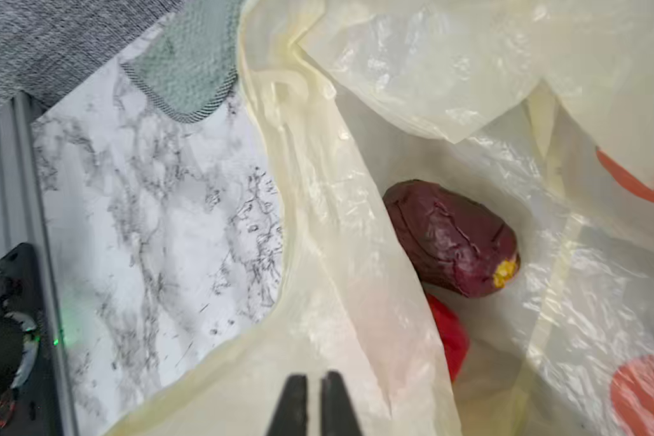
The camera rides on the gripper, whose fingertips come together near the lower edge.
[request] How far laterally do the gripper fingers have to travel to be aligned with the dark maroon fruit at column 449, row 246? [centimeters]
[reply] 7 cm to the right.
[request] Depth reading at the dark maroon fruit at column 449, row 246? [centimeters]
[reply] 23 cm.
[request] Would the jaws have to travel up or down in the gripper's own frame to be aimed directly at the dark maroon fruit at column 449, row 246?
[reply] Down.
